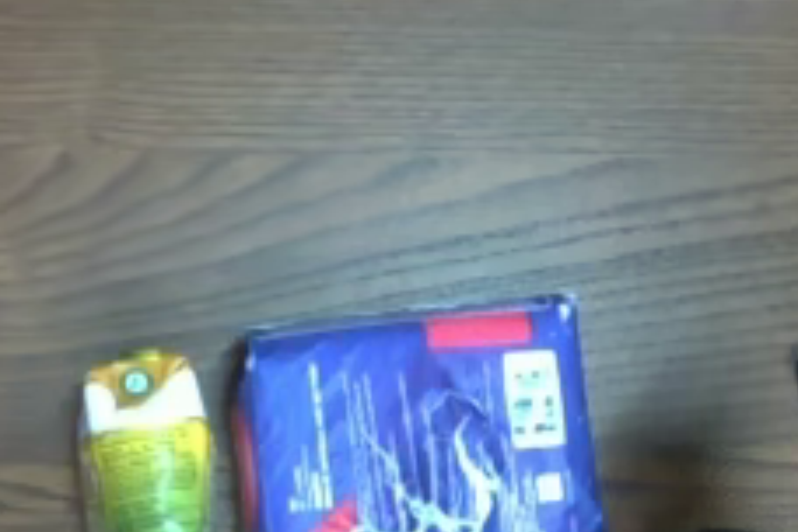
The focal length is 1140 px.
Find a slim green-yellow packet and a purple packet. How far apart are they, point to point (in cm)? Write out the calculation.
Slim green-yellow packet: at (145, 428), depth ~ 37.8 cm
Purple packet: at (425, 523), depth ~ 37.8 cm
Difference across the image ~ 9.8 cm
Depth difference = 37.8 - 37.8 = 0.0 cm
Total distance = sqrt(difference across the image**2 + depth difference**2) = sqrt(9.8**2 + 0.0**2) = 9.8 cm
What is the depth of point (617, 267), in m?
0.464
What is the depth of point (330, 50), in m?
0.470
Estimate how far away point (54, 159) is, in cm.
45.0
